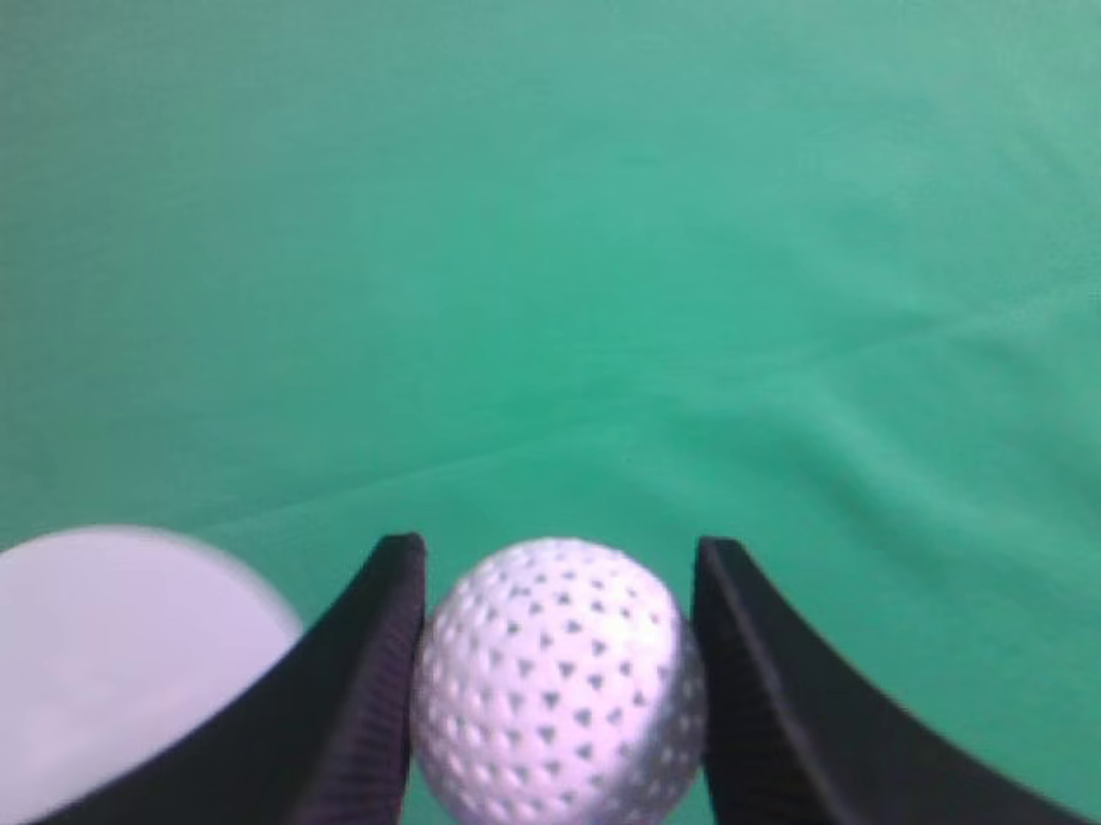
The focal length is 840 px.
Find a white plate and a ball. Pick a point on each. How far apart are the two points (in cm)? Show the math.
White plate: at (121, 660), depth: about 24.8 cm
Ball: at (559, 678), depth: about 9.5 cm
Difference in the image plane: about 13.4 cm
Depth difference = 24.8 - 9.5 = 15.3 cm
Straight-line distance = sqrt(difference in the image plane^2 + depth difference^2) = sqrt(13.4^2 + 15.3^2) = 20.3 cm
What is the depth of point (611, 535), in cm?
24.6
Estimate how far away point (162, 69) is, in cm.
24.1
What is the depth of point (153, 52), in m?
0.241
